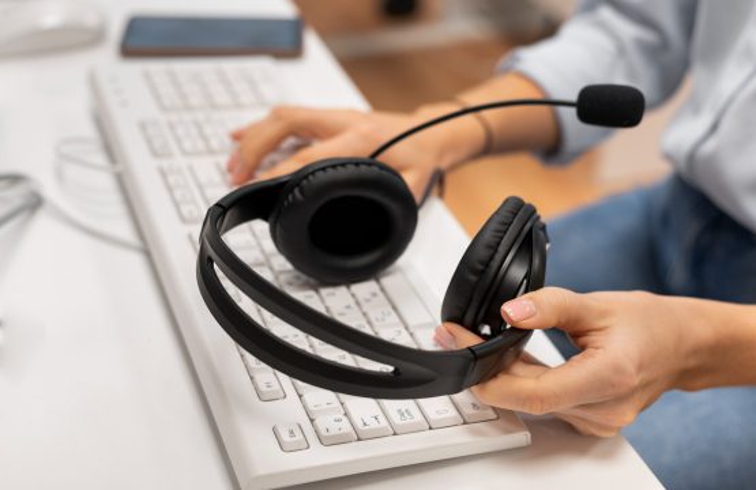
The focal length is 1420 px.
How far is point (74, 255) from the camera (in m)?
0.824
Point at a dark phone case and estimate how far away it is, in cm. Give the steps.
Pixel: (206, 51)
Edge pixels: (121, 48), (301, 49)
Size in pixels = √((301 − 121)² + (49 − 48)²) = 180 px
True size ≈ 13.0 cm
Depth = focal length × true size / size in pixels = 1420 × 13.0 / 180 = 102.6 cm
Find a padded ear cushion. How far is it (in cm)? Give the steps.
Pixel: (343, 219)
Edge pixels: (271, 234), (416, 204)
Size in pixels = √((416 − 271)² + (234 − 204)²) = 148 px
True size ≈ 8.1 cm
Depth = focal length × true size / size in pixels = 1420 × 8.1 / 148 = 77.7 cm
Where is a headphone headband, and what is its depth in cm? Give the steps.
Pixel: (312, 323)
Edge pixels: (200, 252), (457, 391)
Size in pixels = √((457 − 200)² + (391 − 252)²) = 292 px
True size ≈ 13.9 cm
Depth = focal length × true size / size in pixels = 1420 × 13.9 / 292 = 67.6 cm
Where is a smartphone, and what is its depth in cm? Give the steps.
Pixel: (211, 36)
Edge pixels: (124, 36), (301, 36)
Size in pixels = 301 − 124 = 177 px
True size ≈ 13.2 cm
Depth = focal length × true size / size in pixels = 1420 × 13.2 / 177 = 105.9 cm
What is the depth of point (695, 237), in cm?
97.0
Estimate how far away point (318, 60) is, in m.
1.055
